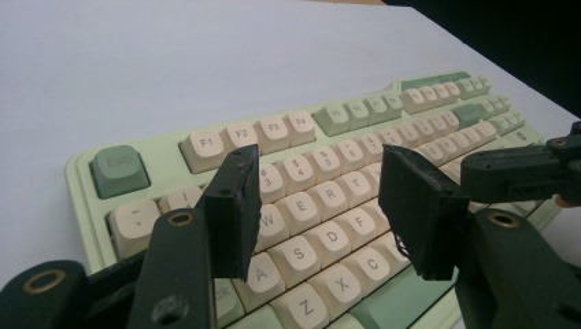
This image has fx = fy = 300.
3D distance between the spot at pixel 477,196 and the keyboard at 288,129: 10.6 cm
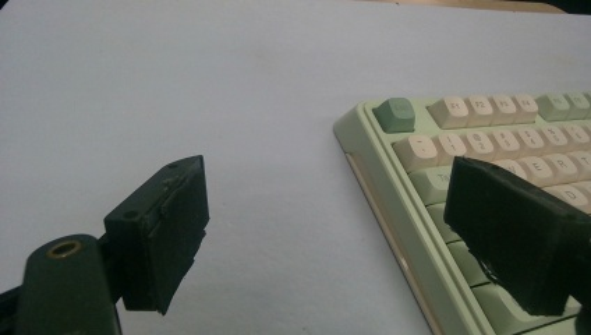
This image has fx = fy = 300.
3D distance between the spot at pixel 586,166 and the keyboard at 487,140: 6.0 cm
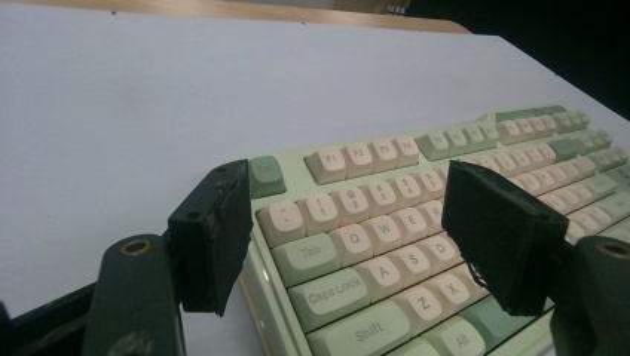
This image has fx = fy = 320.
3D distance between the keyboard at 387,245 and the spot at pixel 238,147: 12.0 cm
